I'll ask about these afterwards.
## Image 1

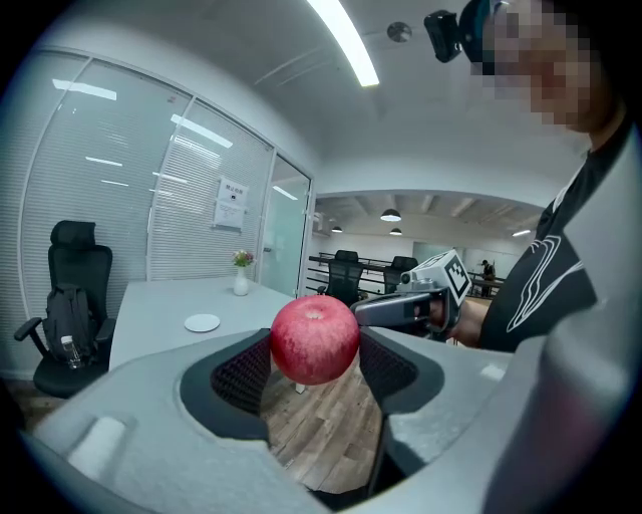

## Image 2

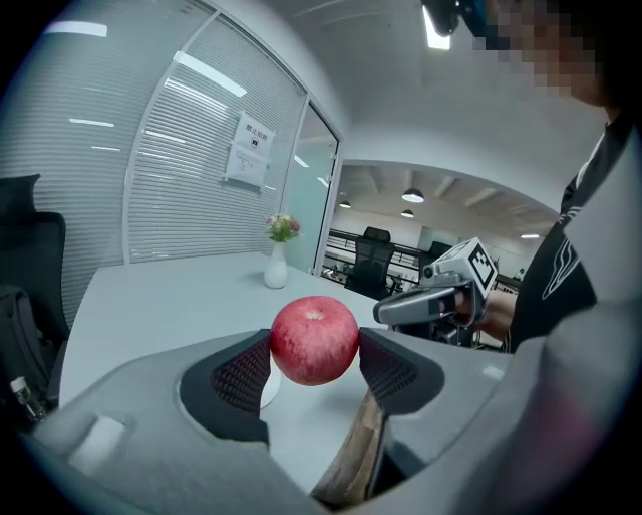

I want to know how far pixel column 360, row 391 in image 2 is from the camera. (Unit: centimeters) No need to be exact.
25 cm or so.
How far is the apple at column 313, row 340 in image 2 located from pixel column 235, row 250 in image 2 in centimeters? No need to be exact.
My estimate is 116 cm.
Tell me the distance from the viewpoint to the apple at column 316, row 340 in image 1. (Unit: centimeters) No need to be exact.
8 cm from the camera.
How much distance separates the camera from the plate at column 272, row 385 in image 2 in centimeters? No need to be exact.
Close to 23 cm.
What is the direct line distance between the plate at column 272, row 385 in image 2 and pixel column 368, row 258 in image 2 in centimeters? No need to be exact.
Looks like 183 cm.
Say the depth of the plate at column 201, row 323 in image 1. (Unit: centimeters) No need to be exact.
It's about 54 cm away.
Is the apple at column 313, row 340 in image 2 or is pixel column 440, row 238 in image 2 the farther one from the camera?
The farther one is pixel column 440, row 238 in image 2.
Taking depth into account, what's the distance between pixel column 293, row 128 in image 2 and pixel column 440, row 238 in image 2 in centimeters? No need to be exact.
Just about 487 cm.
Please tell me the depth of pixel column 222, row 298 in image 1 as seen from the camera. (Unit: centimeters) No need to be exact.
The depth is 85 cm.
